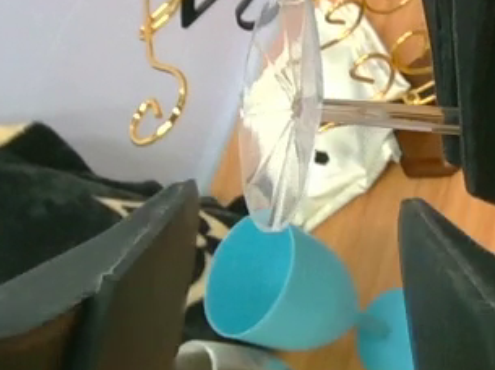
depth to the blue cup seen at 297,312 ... 39.6 cm
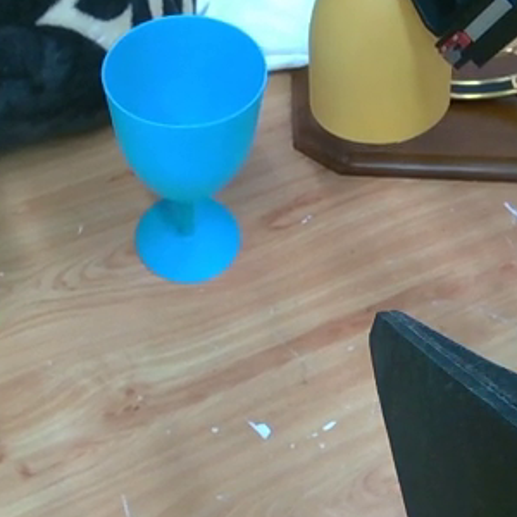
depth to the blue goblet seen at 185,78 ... 39.2 cm
